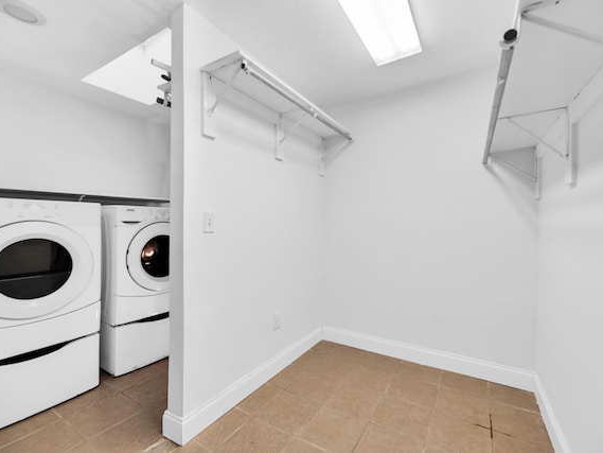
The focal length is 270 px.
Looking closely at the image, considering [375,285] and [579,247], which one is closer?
[579,247]

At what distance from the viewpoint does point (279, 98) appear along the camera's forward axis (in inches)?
70.5

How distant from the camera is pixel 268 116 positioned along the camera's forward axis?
1.99 meters

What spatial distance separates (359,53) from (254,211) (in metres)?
1.29

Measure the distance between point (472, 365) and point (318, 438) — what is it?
133 centimetres

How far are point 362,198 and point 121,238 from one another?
1969 mm

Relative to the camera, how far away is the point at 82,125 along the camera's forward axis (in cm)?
268

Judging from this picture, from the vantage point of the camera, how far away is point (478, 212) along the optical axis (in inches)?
79.0

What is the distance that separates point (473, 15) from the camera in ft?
4.93

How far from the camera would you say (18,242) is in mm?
1658

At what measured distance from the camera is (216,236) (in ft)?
5.24

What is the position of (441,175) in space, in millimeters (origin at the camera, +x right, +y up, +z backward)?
(1115, 403, -2143)

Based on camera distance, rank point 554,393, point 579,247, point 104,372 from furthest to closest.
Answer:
point 104,372
point 554,393
point 579,247

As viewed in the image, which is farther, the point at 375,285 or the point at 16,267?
the point at 375,285

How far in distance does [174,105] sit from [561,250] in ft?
7.10

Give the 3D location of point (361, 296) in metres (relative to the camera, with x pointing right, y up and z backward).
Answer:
(0.56, -0.64, -2.49)

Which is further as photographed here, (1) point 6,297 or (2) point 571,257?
(1) point 6,297

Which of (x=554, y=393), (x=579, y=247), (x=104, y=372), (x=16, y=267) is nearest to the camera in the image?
(x=579, y=247)

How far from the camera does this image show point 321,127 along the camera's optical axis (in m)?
2.35

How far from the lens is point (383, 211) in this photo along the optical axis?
2387 millimetres

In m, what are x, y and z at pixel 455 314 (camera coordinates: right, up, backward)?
(1.19, -0.68, -2.08)

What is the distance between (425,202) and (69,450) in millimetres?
2637

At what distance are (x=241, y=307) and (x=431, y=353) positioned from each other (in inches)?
61.5
